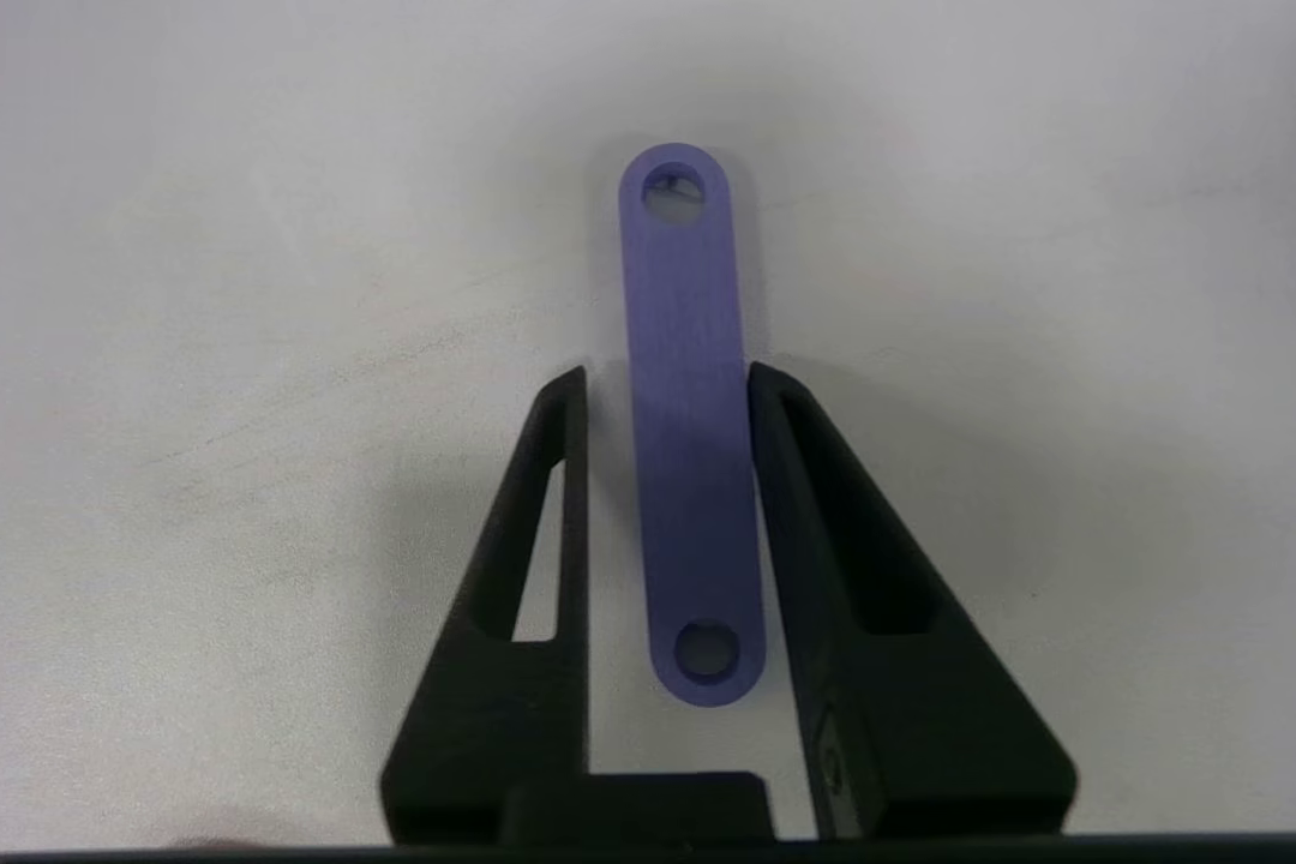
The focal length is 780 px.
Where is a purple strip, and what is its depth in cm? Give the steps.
Location: (687, 420)
Edges: (673, 143), (711, 707)
Span in the image = sqrt((711 - 673)^2 + (707 - 143)^2) = 565 px
Physical span: about 8.8 cm
Depth = focal length * physical span / span in the image = 780 * 8.8 / 565 = 12.1 cm
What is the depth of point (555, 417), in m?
0.111
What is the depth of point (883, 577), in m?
0.087
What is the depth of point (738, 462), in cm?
11.5
